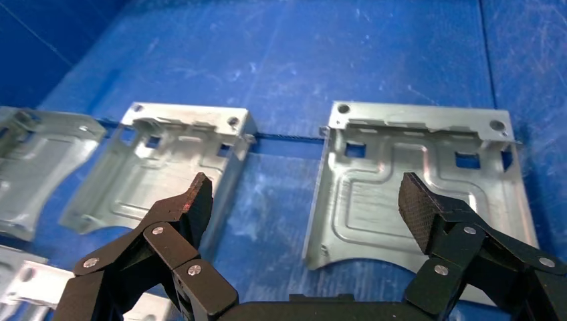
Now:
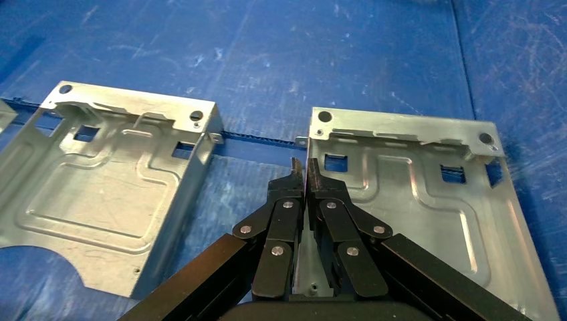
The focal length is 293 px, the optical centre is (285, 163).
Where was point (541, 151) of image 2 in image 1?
[548, 129]
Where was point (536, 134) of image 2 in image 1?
[544, 113]
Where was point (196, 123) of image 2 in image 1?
[233, 127]
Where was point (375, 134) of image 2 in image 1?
[386, 122]
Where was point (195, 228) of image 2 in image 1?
[235, 211]
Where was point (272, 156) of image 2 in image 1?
[297, 151]
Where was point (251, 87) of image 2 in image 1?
[280, 93]
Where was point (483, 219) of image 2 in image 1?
[493, 197]
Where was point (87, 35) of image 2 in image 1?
[151, 63]
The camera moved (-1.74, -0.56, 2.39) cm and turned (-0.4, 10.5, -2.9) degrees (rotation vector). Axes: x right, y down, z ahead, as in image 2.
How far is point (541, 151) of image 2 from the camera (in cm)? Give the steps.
Same point in image 1: (548, 129)
Lens distortion: small
Corrected for the turn = (548, 129) rotated by (0.4, -10.5, 2.9) degrees = (465, 142)
Shift in x = 465 - 541 = -76 px
Pixels from centre = 465 - 285 = 180 px
Depth = (focal length × move right - pixels from centre × move ahead) / shift = (293 × (-1.74) - 180 × 2.39) / (-76) = (-509.82 - 430.2) / (-76) = -940.02 / (-76) = 12.4 cm
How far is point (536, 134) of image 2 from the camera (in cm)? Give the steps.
Same point in image 1: (544, 113)
Lens distortion: small
Corrected for the turn = (544, 113) rotated by (0.4, -10.5, 2.9) degrees = (463, 128)
Shift in x = 463 - 536 = -73 px
Pixels from centre = 463 - 285 = 178 px
Depth = (focal length × move right - pixels from centre × move ahead) / shift = (293 × (-1.74) - 178 × 2.39) / (-73) = (-509.82 - 425.42) / (-73) = -935.24 / (-73) = 12.8 cm
